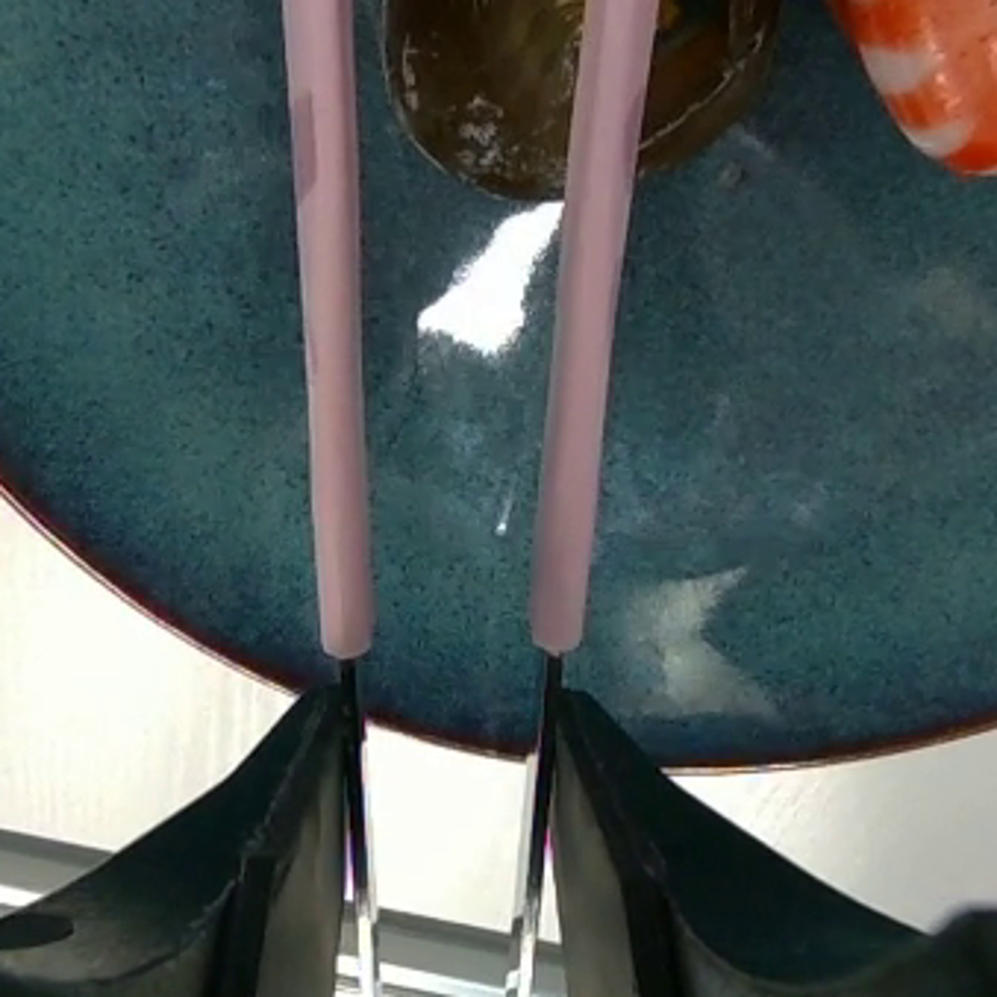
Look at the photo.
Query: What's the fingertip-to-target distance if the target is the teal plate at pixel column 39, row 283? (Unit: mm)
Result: About 80 millimetres.
